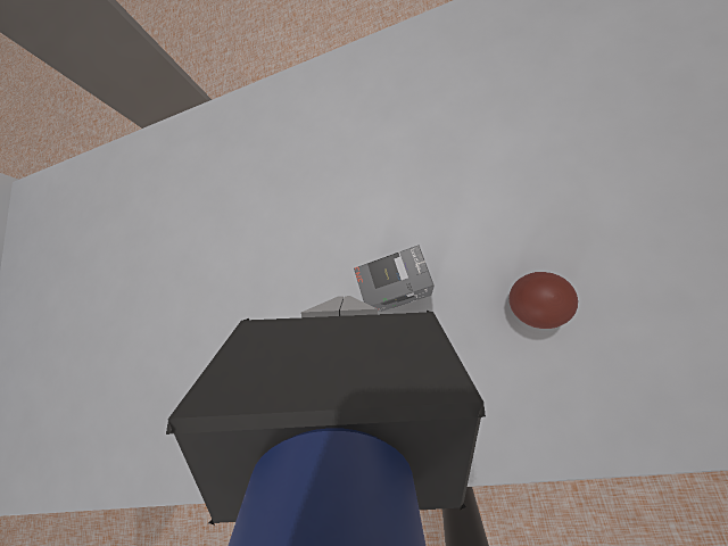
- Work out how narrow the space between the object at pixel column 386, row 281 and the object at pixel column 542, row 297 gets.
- 7.8 centimetres
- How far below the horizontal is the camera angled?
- 73 degrees
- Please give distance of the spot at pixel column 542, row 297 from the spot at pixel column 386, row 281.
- 14.4 centimetres
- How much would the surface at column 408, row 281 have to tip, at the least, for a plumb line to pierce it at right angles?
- 0 degrees
